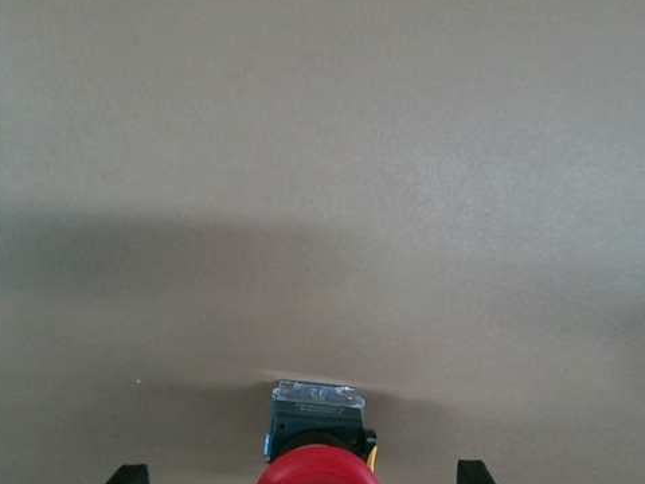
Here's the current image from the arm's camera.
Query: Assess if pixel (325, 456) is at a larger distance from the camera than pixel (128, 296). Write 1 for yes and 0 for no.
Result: 0
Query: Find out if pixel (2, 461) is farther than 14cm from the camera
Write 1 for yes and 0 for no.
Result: 1
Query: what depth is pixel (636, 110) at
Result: ~21.5cm
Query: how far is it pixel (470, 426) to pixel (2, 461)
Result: ~20.1cm
